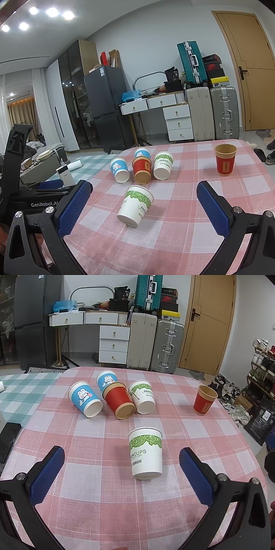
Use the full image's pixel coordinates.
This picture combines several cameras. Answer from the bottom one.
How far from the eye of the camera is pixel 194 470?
0.09m

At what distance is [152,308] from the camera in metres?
1.32

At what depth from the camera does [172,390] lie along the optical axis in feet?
1.84

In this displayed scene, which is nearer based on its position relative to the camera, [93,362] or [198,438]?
[198,438]

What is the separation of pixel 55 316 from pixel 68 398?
1527mm

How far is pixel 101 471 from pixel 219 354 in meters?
2.97

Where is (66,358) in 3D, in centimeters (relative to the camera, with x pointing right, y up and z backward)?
(-110.9, 86.9, -185.9)

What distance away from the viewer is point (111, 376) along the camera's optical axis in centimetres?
42.8

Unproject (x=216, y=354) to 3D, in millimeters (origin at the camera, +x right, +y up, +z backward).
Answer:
(1618, 1118, -2265)

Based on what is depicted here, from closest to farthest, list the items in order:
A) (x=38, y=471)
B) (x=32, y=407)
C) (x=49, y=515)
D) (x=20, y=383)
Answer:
(x=38, y=471)
(x=49, y=515)
(x=32, y=407)
(x=20, y=383)

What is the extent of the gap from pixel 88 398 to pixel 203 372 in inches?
106.86

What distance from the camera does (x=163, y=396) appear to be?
51.1cm

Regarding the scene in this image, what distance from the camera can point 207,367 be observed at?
7.934 ft

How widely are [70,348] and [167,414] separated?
2.14 metres

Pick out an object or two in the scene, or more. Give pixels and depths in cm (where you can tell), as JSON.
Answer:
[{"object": "green leaf band", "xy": [141, 387]}, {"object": "pink checked tablecloth", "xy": [90, 491], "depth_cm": 21.3}, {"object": "black smartphone", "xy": [6, 439], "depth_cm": 30.3}, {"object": "teal checked cloth", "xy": [19, 394], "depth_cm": 50.5}]

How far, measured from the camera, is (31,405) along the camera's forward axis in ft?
1.54

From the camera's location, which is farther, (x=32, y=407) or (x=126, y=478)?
(x=32, y=407)

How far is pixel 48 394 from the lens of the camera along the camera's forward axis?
40.6 centimetres
